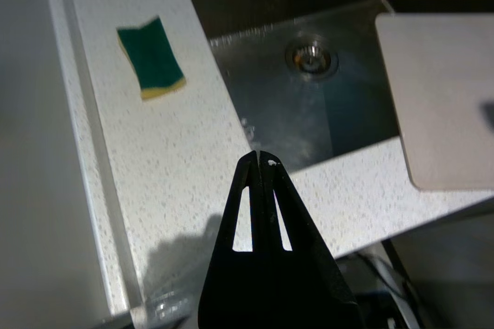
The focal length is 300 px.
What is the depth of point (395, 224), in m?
0.324
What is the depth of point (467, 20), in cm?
42.1
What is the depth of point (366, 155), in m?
0.347
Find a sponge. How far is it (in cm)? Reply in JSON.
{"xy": [152, 57], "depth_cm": 35.9}
